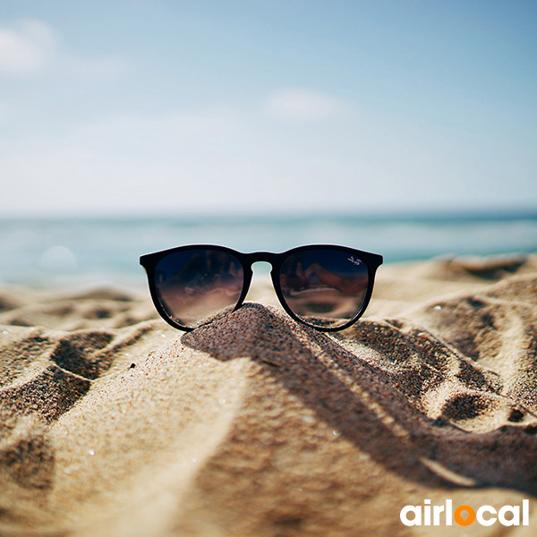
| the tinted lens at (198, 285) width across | 52 millimetres |
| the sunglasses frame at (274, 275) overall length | 135 millimetres |
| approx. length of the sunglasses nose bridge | 17 millimetres |
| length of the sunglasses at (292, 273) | 134 millimetres |
